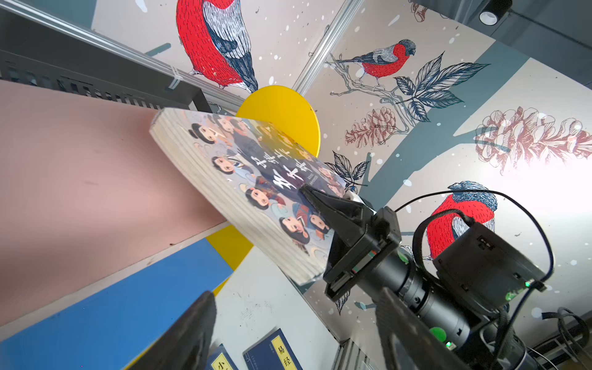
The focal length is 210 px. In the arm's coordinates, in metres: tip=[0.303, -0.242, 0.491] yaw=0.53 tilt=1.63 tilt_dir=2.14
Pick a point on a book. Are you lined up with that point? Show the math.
Book: pixel (239, 159)
Where the gripper would land if it went straight down: below the picture
Error right in the picture ≈ -0.054 m
Error up in the picture ≈ 0.119 m
Picture right, in the arm's axes = (cos(yaw), sin(yaw)) = (cos(0.53), sin(0.53)) = (0.863, 0.506)
Picture up, in the arm's axes = (-sin(yaw), cos(yaw)) = (-0.506, 0.863)
Move = error right × picture right + error up × picture up = -0.054 × (0.863, 0.506) + 0.119 × (-0.506, 0.863) = (-0.107, 0.075) m
New position = tip + move = (0.303, -0.242) + (-0.107, 0.075) = (0.196, -0.167) m
Distance to move = √((-0.107)² + 0.075²) = 0.131 m
Lined up (within 0.02 m)? 0.131 ≥ 0.02, so no
